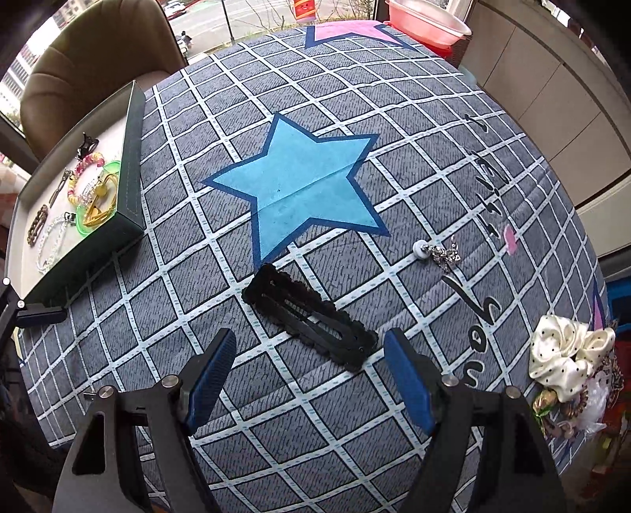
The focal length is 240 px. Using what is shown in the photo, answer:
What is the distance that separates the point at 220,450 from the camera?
0.403ft

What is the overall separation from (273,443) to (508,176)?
29.7cm

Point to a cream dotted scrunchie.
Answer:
(564, 355)

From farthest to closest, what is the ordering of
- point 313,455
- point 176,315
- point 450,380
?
point 176,315, point 313,455, point 450,380

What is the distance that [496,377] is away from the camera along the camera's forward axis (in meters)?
0.127

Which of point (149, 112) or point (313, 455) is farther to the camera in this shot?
point (149, 112)

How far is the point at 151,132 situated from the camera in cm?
18.3

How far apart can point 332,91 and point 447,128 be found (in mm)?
115

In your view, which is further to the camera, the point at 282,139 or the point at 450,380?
the point at 282,139

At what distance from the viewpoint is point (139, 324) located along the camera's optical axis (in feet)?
0.464

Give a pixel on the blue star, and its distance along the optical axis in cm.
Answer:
(300, 186), 16.1 cm

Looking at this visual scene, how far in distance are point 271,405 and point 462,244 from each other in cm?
16.9

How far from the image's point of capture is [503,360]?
0.130 meters

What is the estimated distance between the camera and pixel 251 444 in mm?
124

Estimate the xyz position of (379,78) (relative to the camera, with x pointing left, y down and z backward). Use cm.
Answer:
(-7.5, -20.1, -18.9)

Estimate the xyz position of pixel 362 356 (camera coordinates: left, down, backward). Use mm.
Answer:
(-31, 50, -131)

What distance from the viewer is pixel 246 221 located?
156 mm

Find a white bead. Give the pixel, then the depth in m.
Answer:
(419,251), 0.143 m

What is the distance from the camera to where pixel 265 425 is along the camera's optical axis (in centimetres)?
12.8

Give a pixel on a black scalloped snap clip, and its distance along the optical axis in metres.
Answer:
[311, 315], 0.141 metres

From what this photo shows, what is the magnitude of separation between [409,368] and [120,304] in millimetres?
196
